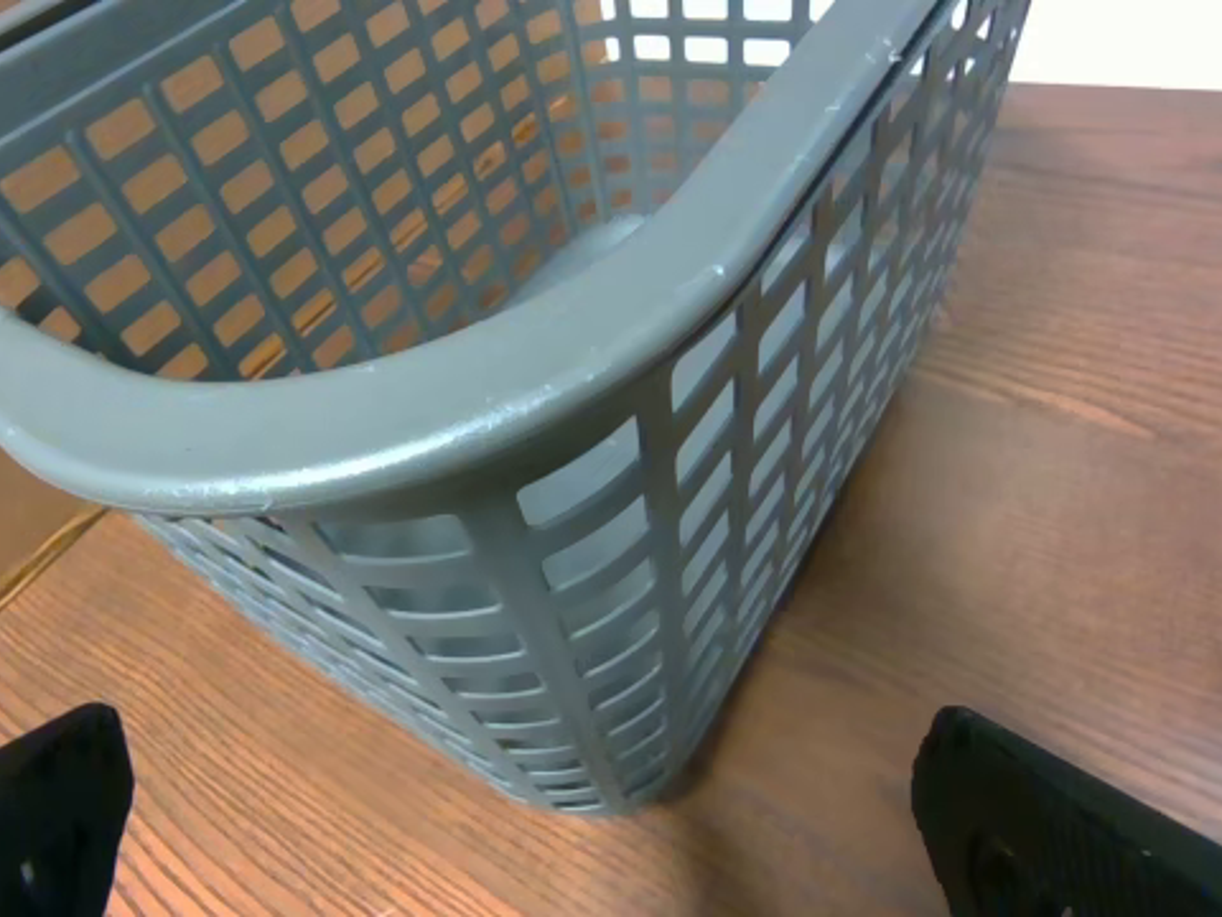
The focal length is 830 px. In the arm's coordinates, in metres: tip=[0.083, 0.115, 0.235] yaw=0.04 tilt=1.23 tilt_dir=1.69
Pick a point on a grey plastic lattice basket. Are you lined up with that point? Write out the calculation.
Grey plastic lattice basket: at (258, 189)
Where the gripper would land if lowered vertically: below the picture
Offset right in the picture ≈ -0.131 m
Offset up in the picture ≈ 0.296 m
Picture right, in the arm's axes = (cos(yaw), sin(yaw)) = (cos(0.04), sin(0.04)) = (0.999, 0.040)
Picture up, in the arm's axes = (-sin(yaw), cos(yaw)) = (-0.040, 0.999)
Move = offset right × picture right + offset up × picture up = -0.131 × (0.999, 0.040) + 0.296 × (-0.040, 0.999) = (-0.143, 0.290) m
Target = tip + move = (0.083, 0.115) + (-0.143, 0.290) = (-0.060, 0.405) m
Length of the move = √((-0.143)² + 0.290²) = 0.323 m
Lined up (within 0.02 m)? 0.323 ≥ 0.02, so no
